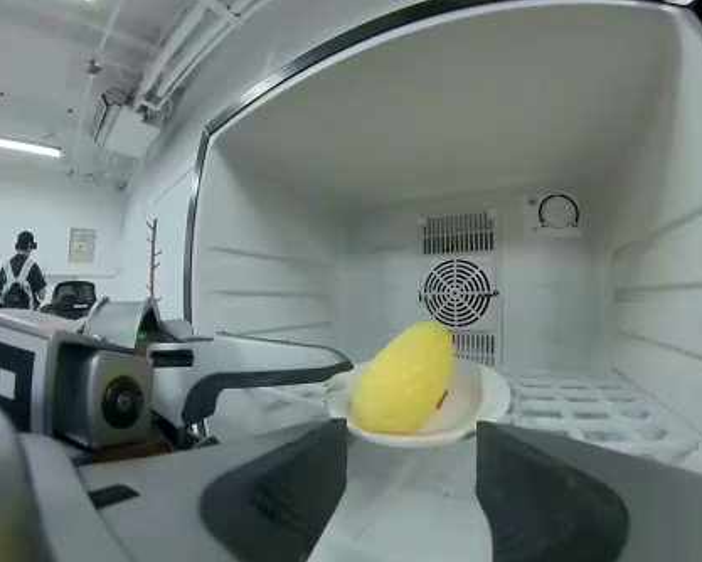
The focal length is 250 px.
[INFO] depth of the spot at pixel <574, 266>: 20.5 centimeters
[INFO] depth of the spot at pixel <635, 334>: 12.6 centimeters
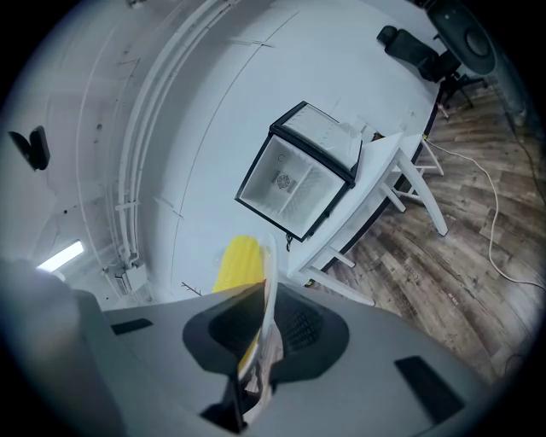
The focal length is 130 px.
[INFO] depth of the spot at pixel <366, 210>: 117.2 centimeters
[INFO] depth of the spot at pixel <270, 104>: 101.0 centimeters
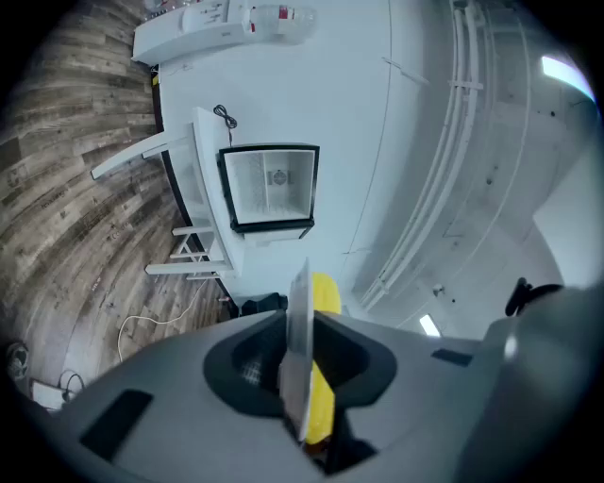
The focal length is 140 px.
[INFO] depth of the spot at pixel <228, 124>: 64.3 centimeters
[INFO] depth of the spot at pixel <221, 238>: 66.9 centimeters
